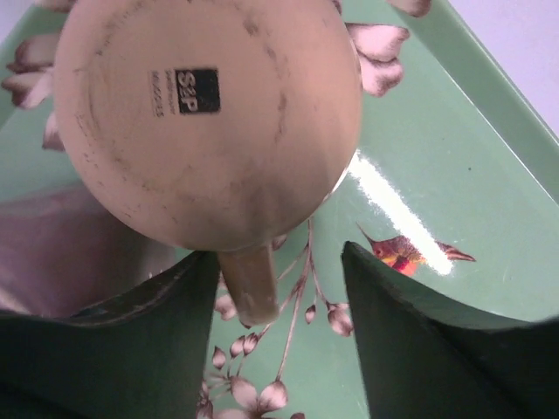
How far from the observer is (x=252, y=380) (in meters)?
0.20

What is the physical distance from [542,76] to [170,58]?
0.18 m

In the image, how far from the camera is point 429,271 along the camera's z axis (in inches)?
7.42

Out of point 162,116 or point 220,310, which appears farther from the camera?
point 220,310

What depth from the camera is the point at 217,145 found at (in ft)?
0.32

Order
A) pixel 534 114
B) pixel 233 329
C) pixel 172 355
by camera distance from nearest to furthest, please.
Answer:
pixel 172 355 < pixel 534 114 < pixel 233 329

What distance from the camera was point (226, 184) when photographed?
0.10 meters

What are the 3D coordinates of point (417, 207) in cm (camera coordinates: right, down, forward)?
(7.1, -0.2, 18.0)

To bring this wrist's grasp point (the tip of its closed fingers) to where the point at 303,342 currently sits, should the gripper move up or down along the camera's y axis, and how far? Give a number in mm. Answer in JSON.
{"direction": "down", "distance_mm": 59}

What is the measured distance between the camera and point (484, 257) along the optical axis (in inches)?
7.37

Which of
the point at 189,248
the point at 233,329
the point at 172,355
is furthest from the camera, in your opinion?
the point at 233,329

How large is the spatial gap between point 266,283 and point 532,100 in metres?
0.16

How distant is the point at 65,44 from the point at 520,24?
7.53 inches

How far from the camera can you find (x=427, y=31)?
6.22 inches

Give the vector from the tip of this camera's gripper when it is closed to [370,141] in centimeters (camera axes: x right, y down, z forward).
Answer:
(4.5, -5.2, 2.2)

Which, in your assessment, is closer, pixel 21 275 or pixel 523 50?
pixel 21 275

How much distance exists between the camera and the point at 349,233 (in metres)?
0.18

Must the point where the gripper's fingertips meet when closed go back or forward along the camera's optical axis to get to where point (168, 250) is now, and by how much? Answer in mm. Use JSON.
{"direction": "forward", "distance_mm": 24}

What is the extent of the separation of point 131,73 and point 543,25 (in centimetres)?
18.7

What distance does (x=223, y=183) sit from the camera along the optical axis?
0.326ft

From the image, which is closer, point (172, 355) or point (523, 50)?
point (172, 355)

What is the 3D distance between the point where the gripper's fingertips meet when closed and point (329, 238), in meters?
0.04

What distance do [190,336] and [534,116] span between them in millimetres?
181

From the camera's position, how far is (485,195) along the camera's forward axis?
0.588 ft

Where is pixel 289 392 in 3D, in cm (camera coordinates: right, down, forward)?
(0.4, 10.9, 20.5)

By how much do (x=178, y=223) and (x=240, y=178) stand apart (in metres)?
0.02

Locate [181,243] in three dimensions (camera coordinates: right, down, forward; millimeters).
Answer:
(-32, 10, 106)
